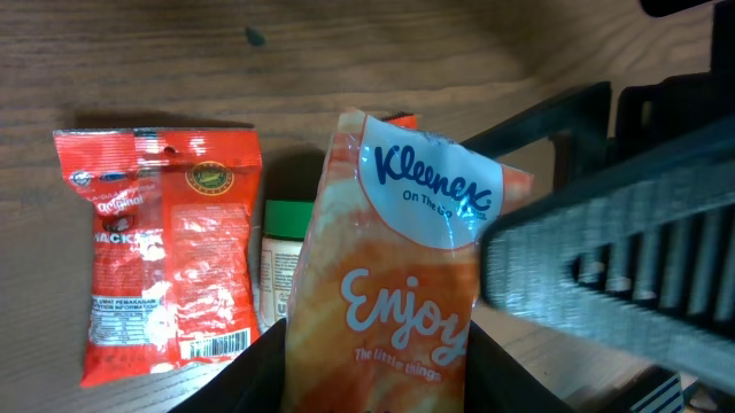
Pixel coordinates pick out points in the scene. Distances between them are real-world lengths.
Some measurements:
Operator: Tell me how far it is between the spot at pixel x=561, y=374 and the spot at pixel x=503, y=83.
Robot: Roughly 33.2 centimetres.
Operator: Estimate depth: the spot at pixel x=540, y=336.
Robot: Roughly 40.8 centimetres.
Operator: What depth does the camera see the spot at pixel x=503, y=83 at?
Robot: Roughly 36.4 centimetres.
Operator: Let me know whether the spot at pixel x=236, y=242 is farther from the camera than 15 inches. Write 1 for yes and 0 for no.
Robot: 0
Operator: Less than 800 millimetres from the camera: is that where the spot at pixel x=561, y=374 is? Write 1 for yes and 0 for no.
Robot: 1
